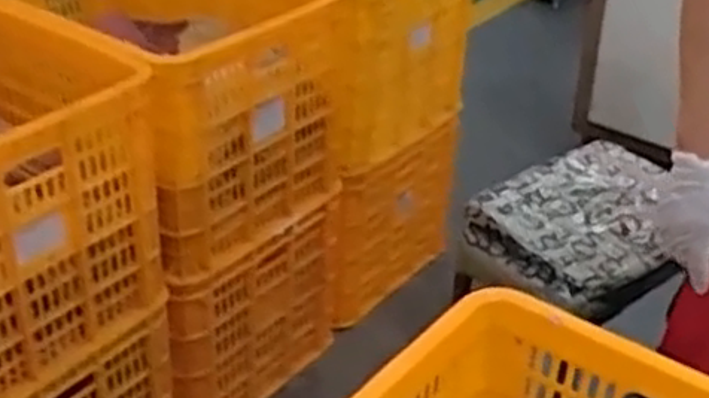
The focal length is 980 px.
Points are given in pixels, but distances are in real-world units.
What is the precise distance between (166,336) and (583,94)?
157.6cm

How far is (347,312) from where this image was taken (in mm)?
2034

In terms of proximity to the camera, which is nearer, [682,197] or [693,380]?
[693,380]

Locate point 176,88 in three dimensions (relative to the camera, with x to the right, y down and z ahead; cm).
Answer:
(-23.9, -14.7, 136.5)

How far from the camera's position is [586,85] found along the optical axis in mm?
2686

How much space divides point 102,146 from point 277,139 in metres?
0.377

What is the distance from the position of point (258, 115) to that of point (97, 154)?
31.7cm

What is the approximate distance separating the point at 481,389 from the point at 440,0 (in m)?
1.098

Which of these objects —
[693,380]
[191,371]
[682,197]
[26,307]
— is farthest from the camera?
[191,371]

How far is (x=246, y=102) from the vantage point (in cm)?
150.3

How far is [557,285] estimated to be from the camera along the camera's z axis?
4.364ft

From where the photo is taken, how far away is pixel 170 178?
144.1cm

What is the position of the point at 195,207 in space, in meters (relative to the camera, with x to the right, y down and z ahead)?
(-0.235, 0.015, 1.492)

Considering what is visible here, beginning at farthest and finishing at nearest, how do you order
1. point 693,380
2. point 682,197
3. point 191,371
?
point 191,371, point 682,197, point 693,380

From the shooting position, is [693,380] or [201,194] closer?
[693,380]

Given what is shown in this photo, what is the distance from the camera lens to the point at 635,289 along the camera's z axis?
136.2 cm

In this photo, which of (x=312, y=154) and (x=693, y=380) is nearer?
(x=693, y=380)

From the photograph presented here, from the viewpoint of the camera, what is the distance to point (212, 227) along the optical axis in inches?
60.91

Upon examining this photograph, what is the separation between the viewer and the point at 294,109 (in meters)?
1.603

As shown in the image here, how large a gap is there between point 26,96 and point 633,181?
0.938 meters

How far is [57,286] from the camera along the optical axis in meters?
1.318

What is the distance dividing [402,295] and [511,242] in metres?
0.736

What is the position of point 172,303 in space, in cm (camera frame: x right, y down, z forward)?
(-28.5, 16.5, 155.9)
